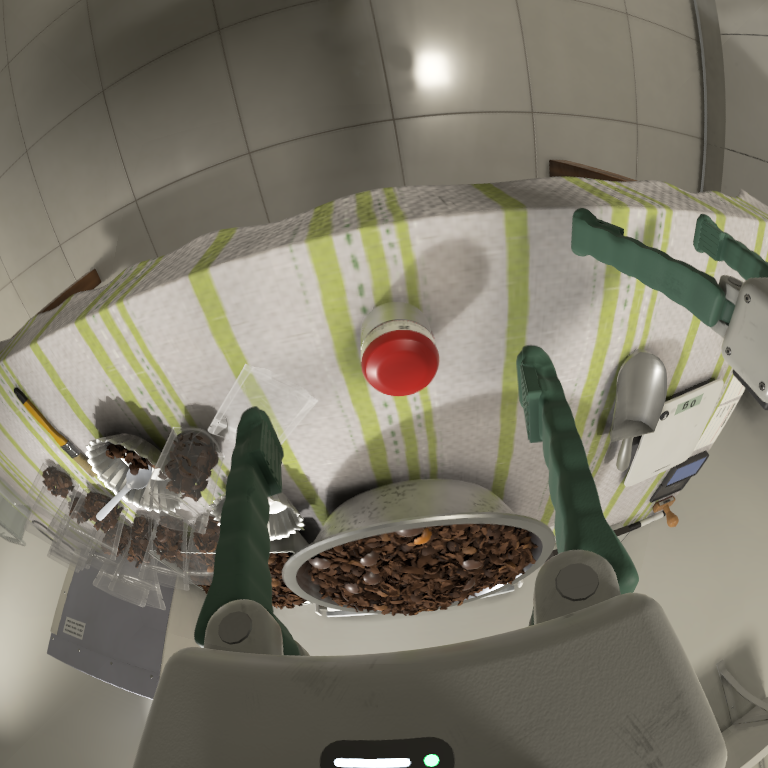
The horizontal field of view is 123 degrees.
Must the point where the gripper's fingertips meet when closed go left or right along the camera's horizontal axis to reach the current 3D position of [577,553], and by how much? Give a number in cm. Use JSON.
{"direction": "right", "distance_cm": 3.7}

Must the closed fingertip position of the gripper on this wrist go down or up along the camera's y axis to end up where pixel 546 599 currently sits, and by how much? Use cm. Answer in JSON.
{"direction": "down", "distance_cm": 3.2}

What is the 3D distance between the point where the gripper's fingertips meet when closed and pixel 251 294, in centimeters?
18.3

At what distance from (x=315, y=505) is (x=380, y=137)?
898mm

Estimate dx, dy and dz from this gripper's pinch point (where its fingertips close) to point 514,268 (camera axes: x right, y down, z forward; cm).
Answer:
(10.9, -11.1, 10.9)

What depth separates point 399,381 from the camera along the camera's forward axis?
0.278 m

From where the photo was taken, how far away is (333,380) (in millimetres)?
351

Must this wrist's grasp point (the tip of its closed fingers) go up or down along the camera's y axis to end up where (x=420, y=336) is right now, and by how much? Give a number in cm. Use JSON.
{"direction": "up", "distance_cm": 4.5}

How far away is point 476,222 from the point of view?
0.259m

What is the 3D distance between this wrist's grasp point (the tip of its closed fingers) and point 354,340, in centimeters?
15.9

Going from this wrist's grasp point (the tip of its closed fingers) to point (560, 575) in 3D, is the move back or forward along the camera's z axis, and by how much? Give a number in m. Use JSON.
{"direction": "back", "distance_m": 0.117}

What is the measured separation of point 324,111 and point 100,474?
3.122 ft

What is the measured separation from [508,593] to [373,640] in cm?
33.4

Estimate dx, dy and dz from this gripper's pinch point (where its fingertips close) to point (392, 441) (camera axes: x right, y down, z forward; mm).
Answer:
(5, 57, 239)

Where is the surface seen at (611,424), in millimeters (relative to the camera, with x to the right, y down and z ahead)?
(324, 58, 435)

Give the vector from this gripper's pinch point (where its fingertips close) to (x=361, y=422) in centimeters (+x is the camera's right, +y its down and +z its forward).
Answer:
(-3.0, 3.2, 21.5)

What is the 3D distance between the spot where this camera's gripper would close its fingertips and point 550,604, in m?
0.129

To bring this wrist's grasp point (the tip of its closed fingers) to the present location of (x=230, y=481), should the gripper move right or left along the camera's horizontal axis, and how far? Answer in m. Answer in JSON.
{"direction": "left", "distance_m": 0.064}

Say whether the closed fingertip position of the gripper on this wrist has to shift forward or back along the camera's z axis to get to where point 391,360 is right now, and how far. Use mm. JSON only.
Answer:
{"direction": "forward", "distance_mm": 88}

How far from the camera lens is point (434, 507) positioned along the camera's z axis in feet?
1.286
